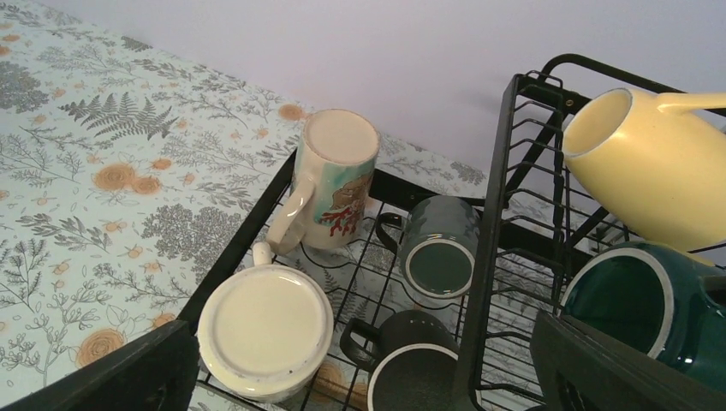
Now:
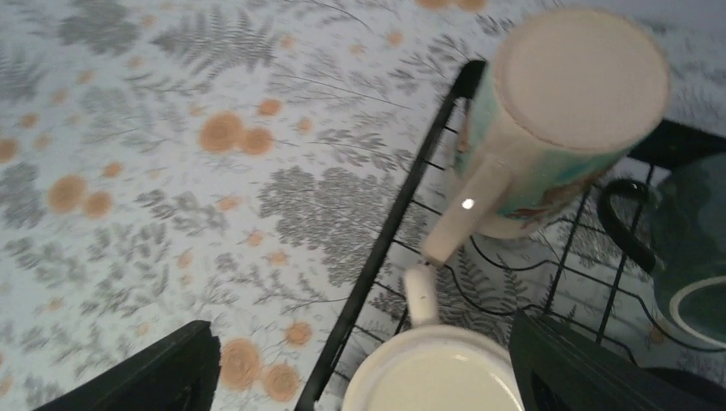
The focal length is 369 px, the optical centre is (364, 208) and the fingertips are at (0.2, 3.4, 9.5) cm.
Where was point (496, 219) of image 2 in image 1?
[314, 226]
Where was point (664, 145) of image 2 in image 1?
[407, 195]
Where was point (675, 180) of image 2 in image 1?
[411, 212]
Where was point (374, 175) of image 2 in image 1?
[239, 214]
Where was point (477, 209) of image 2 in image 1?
[297, 205]
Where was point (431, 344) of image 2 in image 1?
[264, 271]
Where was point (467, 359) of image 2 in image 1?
[284, 277]
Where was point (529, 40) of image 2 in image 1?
[321, 119]
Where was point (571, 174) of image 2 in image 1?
[340, 180]
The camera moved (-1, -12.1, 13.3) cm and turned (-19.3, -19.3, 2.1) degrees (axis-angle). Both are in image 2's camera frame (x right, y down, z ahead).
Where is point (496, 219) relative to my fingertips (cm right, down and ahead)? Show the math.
In image 1: (314, 226)
Lens distortion: small
Corrected for the turn = (314, 226) rotated by (19.3, 19.3, -2.1) degrees = (440, 96)
Shift in y = 96 − 219 = -123 px
Pixels from centre = 96 − 208 = -112 px
Depth = (focal length × move down − pixels from centre × move ahead) ÷ shift = (369 × (-12.1) − (-112) × 13.3) ÷ (-123) = (-4464.9 − (-1489.6)) ÷ (-123) = -2975.3 ÷ (-123) = 24.2 cm
Right of the camera = (x − centre x) × depth ÷ focal length = (496 − 364) × 24.2 ÷ 369 = 8.7 cm
Down from the camera = (y − centre y) × depth ÷ focal length = (219 − 208) × 24.2 ÷ 369 = 0.7 cm
From the fingertips = (right, down, depth) − fingertips = (8.7, 0.7, 24.2) − (0.2, 3.4, 9.5) = (8.5, -2.7, 14.7) cm
Is that point where the fingertips would close? no
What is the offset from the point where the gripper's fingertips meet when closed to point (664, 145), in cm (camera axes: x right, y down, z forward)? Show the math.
In image 1: (407, 195)
Lens distortion: small
Corrected for the turn = (407, 195) rotated by (19.3, 19.3, -2.1) degrees = (551, 49)
Shift in x = 551 − 664 = -113 px
Pixels from centre = 551 − 364 = 187 px
Depth = (focal length × move right − pixels from centre × move ahead) ÷ shift = (369 × (-1) − 187 × 13.3) ÷ (-113) = (-369 − 2487.1) ÷ (-113) = -2856.1 ÷ (-113) = 25.3 cm
Right of the camera ≈ 20.9 cm
Down from the camera ≈ -4.4 cm
From the fingertips = (right, down, depth) − fingertips = (20.9, -4.4, 25.3) − (0.2, 3.4, 9.5) = (20.7, -7.8, 15.8) cm
Is that point where the fingertips would close? no
